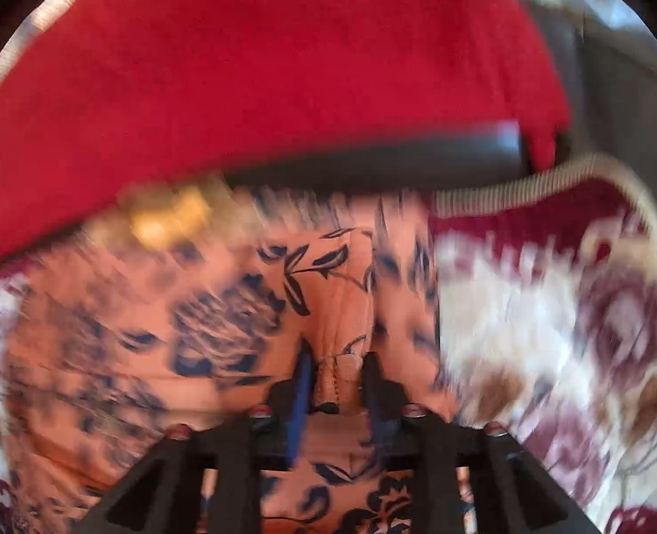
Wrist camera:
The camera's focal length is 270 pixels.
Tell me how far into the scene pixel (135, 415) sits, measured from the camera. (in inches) 4.6 in.
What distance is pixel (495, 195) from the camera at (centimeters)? 26.9 cm.
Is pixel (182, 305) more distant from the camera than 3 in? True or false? True.
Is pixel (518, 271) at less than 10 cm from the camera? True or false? False.
